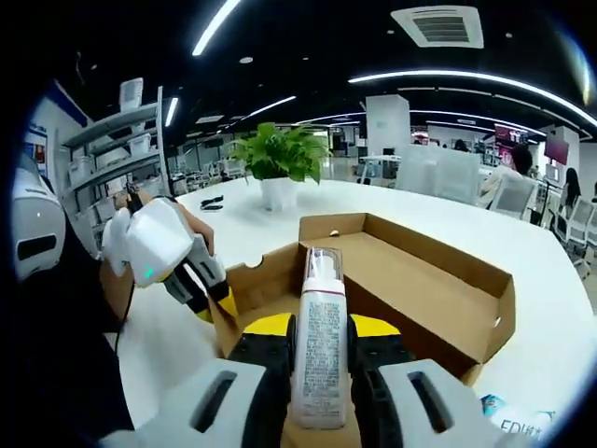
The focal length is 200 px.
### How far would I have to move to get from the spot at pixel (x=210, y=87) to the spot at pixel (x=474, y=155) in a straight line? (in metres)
4.518 metres

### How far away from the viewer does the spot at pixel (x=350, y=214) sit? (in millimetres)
374 millimetres

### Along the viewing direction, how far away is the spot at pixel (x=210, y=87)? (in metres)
2.915 metres

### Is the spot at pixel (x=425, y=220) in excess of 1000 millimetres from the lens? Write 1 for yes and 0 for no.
0

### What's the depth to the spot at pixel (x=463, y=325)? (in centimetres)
13.5 centimetres

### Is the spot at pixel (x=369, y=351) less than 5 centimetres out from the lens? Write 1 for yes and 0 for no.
0

